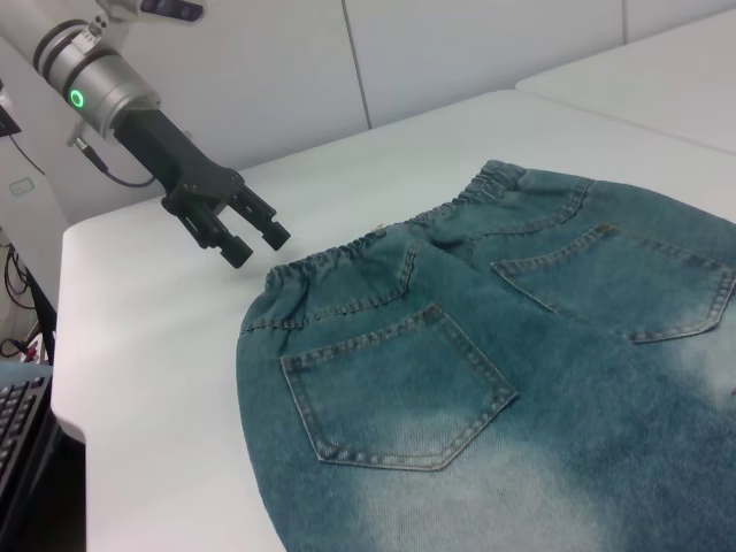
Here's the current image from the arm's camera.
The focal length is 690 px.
Q1. How far would I have to move to get from the surface at 248,354 to the surface at 566,33 in a straight line? Report lengths in centimetres. Just the number.
A1. 64.5

Q2. What's the distance to the surface at 135,257 from the camera position? Report lengths in centimetres. Just the number.
A2. 70.2

Q3. What is the distance between the camera and the surface at 590,17? Report lengths in centimetres. Just the number.
A3. 90.7

